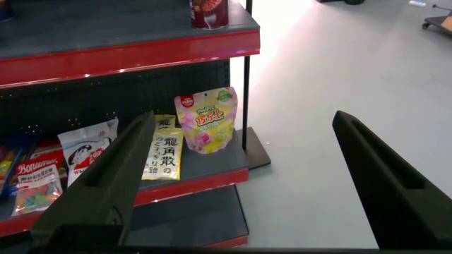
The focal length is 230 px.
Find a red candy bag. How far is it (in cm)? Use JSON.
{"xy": [39, 190], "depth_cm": 63.2}
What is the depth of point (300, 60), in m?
2.086
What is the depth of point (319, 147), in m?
1.425
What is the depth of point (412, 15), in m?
2.850
